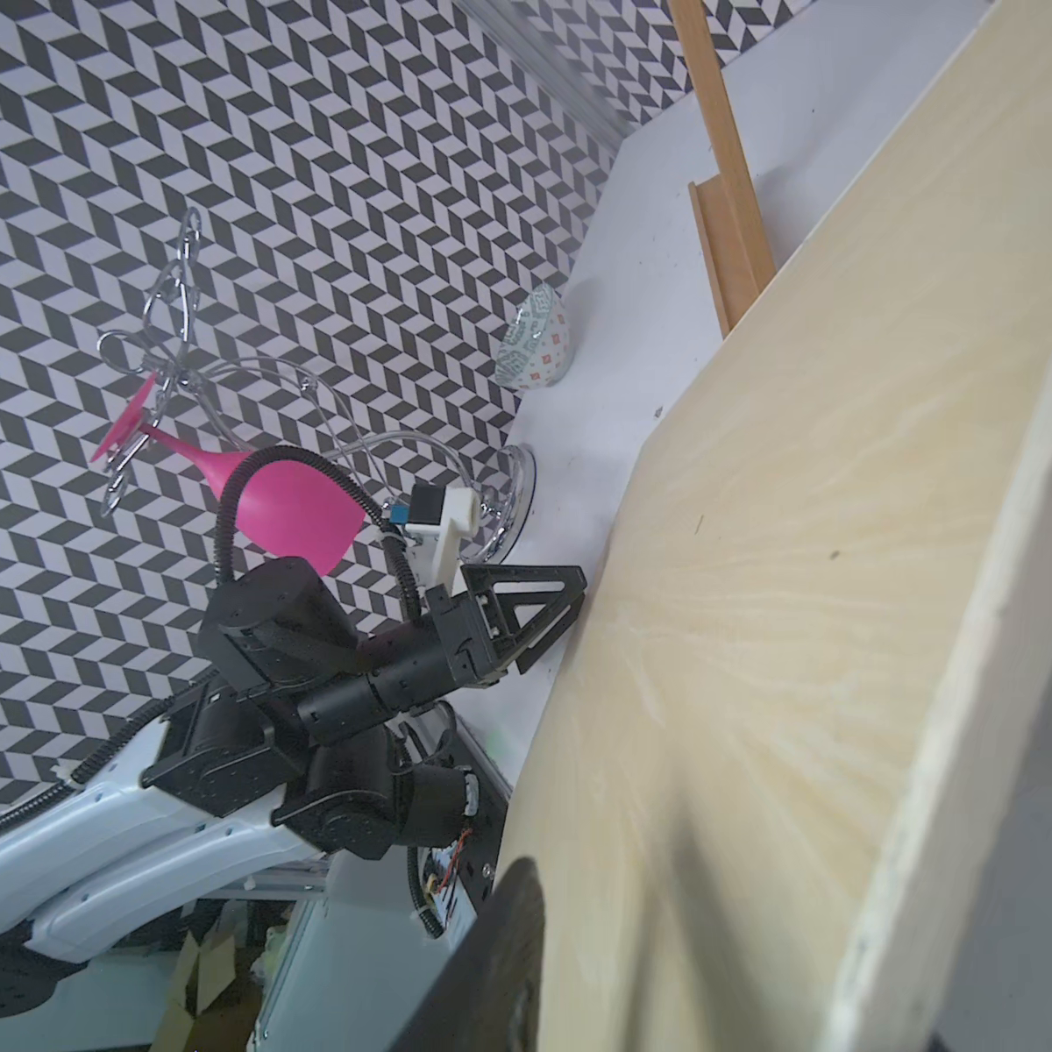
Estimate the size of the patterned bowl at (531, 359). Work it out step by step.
Actual size ≈ 9.9 cm
Opposite edges: (517, 388), (560, 301)
Size in pixels = √((560 - 517)² + (388 - 301)²) = 97 px
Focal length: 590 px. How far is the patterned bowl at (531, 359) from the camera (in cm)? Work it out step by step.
Depth = focal length · actual size / size in pixels = 590 · 9.9 / 97 = 60.2 cm
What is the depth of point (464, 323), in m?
0.748
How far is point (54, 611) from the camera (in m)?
0.573
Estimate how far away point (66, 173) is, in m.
0.528
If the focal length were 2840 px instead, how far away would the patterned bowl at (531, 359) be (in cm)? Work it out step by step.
Depth = focal length · actual size / size in pixels = 2840 · 9.9 / 97 = 289.9 cm
